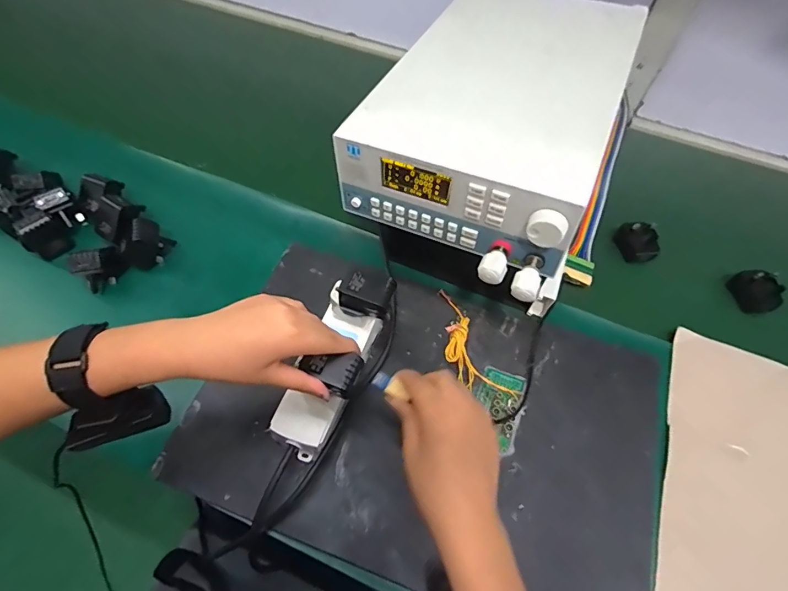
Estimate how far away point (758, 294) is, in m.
0.52
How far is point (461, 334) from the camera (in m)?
0.46
